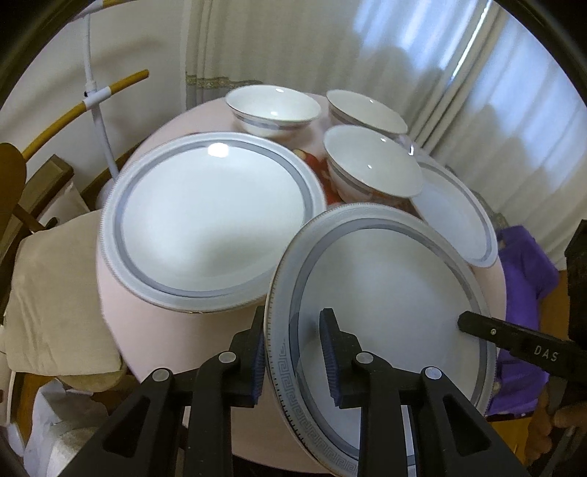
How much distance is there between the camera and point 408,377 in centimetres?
6.8

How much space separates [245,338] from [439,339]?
0.453 ft

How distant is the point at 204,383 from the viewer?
6.1cm

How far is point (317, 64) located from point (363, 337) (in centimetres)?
120.1

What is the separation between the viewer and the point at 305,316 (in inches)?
4.60

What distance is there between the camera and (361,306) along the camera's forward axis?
0.140 metres

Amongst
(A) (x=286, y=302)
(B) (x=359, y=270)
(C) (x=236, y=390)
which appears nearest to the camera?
(C) (x=236, y=390)

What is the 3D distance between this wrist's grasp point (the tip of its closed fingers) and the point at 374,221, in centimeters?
8.3

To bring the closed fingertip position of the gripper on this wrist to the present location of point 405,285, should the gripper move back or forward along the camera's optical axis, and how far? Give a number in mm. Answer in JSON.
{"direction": "forward", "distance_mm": 27}

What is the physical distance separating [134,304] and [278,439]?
193 mm

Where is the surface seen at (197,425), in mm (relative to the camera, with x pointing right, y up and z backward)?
(-26, -45, -45)

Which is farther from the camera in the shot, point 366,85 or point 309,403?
point 366,85

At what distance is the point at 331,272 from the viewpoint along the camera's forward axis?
137 millimetres

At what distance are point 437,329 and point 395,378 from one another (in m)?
0.111

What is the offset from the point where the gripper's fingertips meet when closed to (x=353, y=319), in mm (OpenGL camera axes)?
(36, -5, -4)

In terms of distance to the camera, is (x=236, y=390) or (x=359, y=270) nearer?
(x=236, y=390)

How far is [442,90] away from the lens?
2.149ft

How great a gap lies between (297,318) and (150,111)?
6.050 ft

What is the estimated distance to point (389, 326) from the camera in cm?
14.1

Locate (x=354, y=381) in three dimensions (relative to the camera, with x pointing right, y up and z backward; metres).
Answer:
(0.020, -0.043, -0.068)

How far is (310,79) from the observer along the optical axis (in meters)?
0.935

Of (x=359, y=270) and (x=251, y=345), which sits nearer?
(x=251, y=345)

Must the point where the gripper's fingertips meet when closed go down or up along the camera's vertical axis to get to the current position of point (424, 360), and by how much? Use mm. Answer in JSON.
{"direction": "down", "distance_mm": 38}

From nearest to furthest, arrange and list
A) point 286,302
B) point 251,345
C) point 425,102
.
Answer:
point 251,345 → point 286,302 → point 425,102

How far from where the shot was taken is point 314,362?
10.9cm

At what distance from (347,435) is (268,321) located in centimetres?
7.6

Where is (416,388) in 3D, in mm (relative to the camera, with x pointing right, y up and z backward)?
(42, -46, -62)
